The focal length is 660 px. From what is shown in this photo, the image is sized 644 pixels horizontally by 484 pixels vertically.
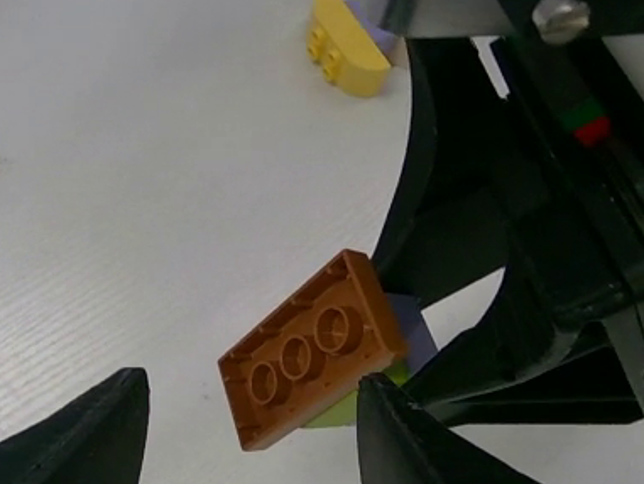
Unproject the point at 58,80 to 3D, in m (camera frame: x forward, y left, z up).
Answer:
(0.375, 0.150, 0.092)

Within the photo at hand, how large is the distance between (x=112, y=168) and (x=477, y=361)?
0.27 m

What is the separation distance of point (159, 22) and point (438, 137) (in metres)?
0.29

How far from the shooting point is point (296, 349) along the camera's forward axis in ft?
0.62

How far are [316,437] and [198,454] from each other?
6.3cm

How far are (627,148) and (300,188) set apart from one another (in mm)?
274

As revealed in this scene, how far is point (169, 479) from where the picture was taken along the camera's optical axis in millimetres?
323

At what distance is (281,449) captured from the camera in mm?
338

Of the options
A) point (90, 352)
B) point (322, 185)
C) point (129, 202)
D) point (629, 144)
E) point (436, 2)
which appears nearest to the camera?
point (436, 2)

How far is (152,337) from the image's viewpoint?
343 millimetres

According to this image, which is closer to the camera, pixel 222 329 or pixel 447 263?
pixel 447 263

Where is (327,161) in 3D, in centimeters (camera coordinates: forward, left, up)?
(39.1, -0.2, 4.6)

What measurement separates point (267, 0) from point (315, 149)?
0.327 feet

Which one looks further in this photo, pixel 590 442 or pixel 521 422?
pixel 590 442

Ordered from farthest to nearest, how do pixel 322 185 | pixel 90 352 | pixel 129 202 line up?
pixel 322 185 → pixel 129 202 → pixel 90 352

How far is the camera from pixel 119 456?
118mm

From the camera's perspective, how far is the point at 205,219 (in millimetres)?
367

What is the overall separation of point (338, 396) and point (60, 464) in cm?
10.0

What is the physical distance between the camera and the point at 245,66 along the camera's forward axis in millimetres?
399

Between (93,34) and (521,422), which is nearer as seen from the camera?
(521,422)

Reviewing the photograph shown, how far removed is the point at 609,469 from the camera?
0.37m

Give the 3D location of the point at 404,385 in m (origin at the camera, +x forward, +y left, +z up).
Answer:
(0.183, -0.023, -0.040)

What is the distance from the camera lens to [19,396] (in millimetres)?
321
